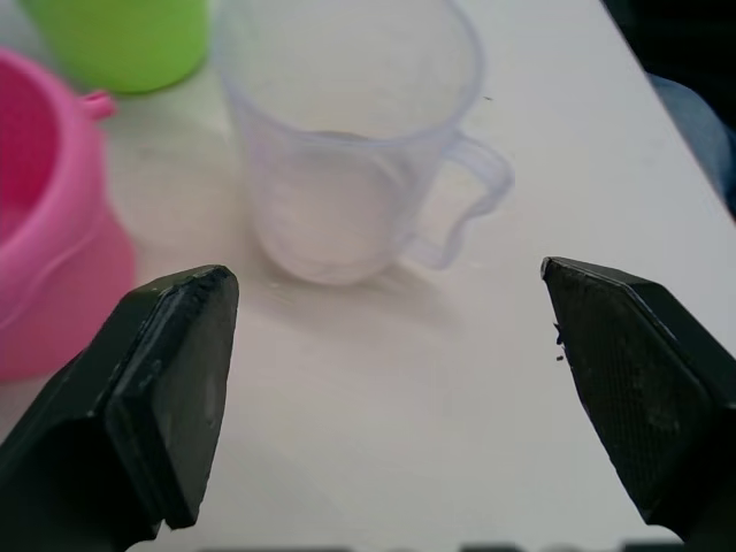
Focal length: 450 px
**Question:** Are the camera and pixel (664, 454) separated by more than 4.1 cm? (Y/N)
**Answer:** Y

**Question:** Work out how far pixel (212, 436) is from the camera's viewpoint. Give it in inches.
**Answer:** about 3.0 in

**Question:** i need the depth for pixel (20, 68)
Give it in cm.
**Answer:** about 12.9 cm

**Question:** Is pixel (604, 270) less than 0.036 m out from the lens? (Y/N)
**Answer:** N

